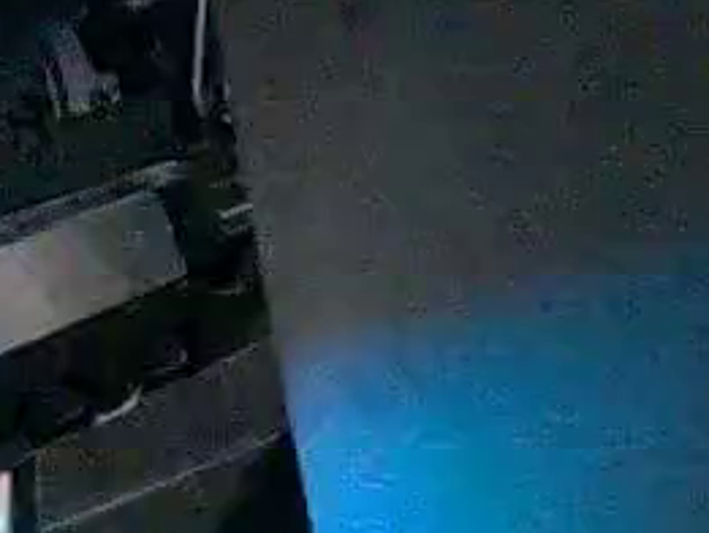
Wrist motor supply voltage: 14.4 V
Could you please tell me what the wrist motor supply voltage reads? It reads 14.4 V.
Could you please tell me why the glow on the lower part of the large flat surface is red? The glow there is actually blue rather than red, and the photo doesn't clearly show what causes it.
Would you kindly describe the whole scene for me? The photo is dark and blurry, with a large, plain surface filling most of the right side. On the left are a pale slanted piece and some other shapes that are hard to make out among the shadows.
From this vantage point, how far off is the spot at 680,390? Answer in a sentence. The distance from the camera to the spot at 680,390 is 4.6 cm.
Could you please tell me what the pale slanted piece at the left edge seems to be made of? It has a smooth, greyish look that could be metal or plastic, but the photo is too dark and blurry to be sure.
What distance is the surface at 476,316 from the camera at? Answer in a sentence. Along the camera's viewing axis, the surface at 476,316 is 4.7 cm out.
